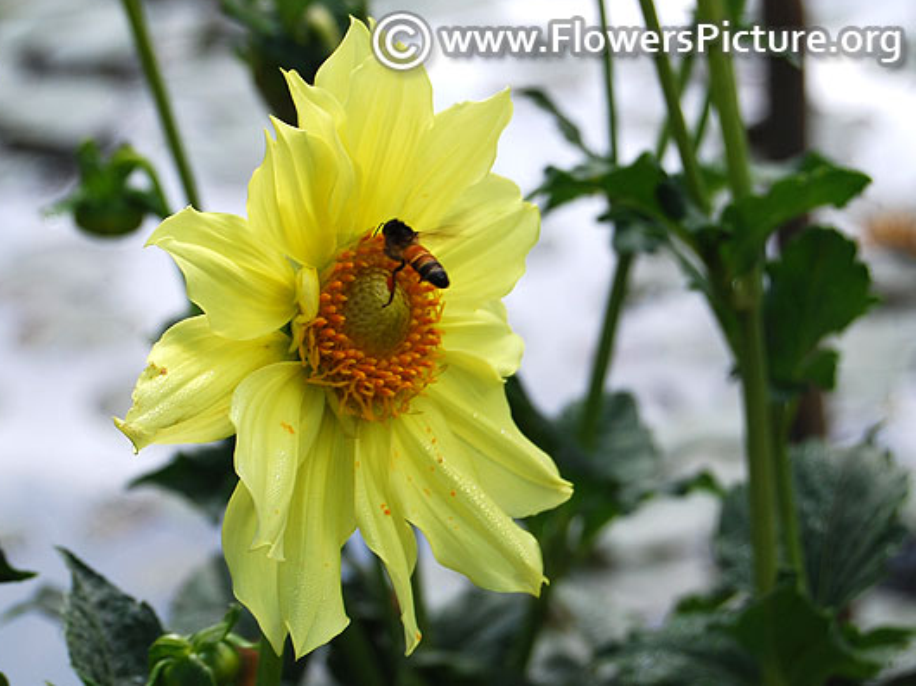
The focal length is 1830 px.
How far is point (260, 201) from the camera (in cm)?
27.4
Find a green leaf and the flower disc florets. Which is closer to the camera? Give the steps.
Green leaf: pixel (828, 520), depth ≈ 43.4 cm
Flower disc florets: pixel (374, 332), depth ≈ 29.5 cm
Compare the depths: 29.5 < 43.4
Answer: flower disc florets
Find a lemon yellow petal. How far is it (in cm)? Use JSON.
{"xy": [318, 541], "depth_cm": 27.8}
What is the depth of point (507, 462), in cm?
29.2
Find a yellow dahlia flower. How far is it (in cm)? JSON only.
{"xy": [356, 353], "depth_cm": 29.1}
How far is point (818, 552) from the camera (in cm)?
43.1
